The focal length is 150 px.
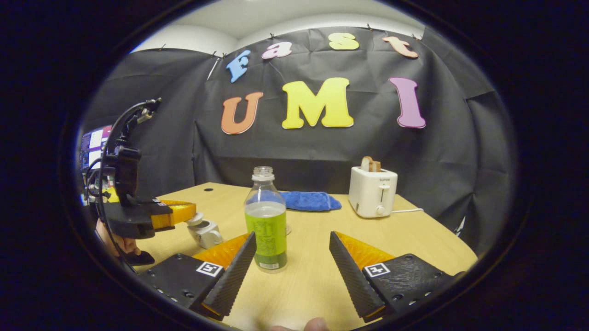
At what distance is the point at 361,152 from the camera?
1.942 feet

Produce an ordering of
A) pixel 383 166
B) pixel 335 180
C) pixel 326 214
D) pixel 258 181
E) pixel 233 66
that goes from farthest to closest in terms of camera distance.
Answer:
1. pixel 233 66
2. pixel 335 180
3. pixel 383 166
4. pixel 326 214
5. pixel 258 181

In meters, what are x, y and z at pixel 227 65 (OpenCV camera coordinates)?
(-0.622, -1.068, 0.906)

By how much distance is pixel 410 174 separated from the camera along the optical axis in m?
0.513

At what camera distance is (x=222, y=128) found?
0.865 metres

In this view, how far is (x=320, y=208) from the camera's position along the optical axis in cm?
49.2

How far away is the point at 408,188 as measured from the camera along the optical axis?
1.716 ft

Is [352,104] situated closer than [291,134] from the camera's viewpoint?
Yes

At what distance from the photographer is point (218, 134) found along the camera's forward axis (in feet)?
2.874

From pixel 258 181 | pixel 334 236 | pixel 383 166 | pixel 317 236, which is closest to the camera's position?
pixel 334 236

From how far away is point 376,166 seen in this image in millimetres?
446

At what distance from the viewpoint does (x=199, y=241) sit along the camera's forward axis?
0.228m

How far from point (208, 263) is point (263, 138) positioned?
74.4cm

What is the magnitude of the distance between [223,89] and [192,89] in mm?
379

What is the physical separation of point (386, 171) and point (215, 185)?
88.1 cm

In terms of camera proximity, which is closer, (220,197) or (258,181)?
(258,181)

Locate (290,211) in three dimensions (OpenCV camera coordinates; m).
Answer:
(-0.018, 0.168, 0.491)

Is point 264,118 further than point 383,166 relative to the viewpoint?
Yes

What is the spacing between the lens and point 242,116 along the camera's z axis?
807 millimetres

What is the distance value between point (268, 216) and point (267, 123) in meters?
0.680

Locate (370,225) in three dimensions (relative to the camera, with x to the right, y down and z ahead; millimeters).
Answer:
(218, 186, 360)

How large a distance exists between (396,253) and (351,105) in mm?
658

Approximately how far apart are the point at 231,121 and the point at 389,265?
3.289 feet
